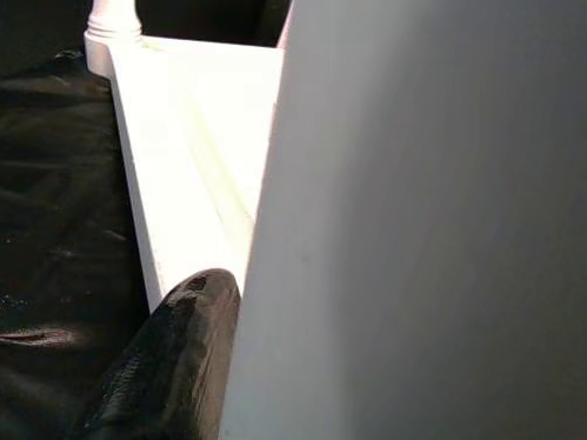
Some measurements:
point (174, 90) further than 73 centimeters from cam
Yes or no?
No.
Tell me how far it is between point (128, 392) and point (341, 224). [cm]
As the crow flies, point (128, 392) to point (341, 224) is 3.5 centimeters.
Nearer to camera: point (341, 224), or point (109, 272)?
Measured from the camera, the closer of point (341, 224) and point (109, 272) is point (341, 224).
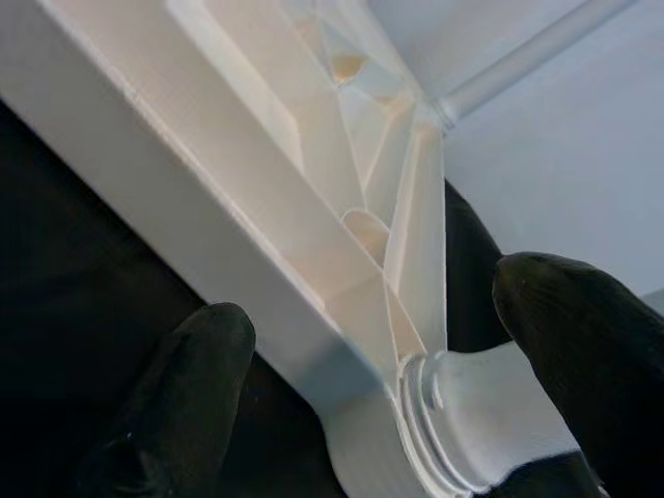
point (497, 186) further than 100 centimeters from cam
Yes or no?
No.
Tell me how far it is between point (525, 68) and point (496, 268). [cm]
As the crow flies, point (525, 68) to point (496, 268) is 43.4 centimeters.
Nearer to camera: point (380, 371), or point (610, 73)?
Measured from the camera, the closer of point (380, 371) and point (610, 73) is point (380, 371).
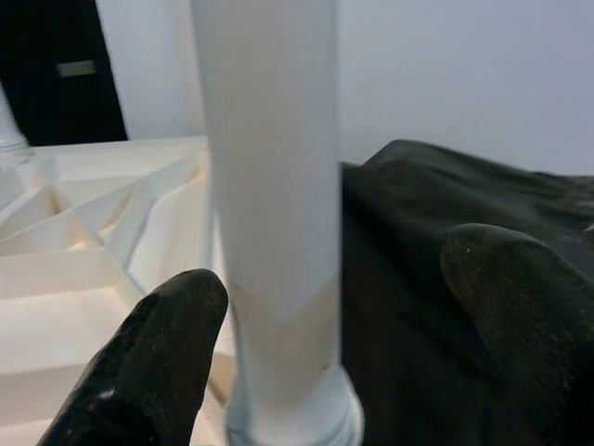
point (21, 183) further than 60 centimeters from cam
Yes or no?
No.
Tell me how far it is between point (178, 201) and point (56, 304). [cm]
As the crow flies, point (178, 201) to point (56, 304) is 19.2 centimeters.
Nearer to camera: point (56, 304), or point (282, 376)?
Measured from the camera, the closer of point (56, 304) and point (282, 376) is point (282, 376).
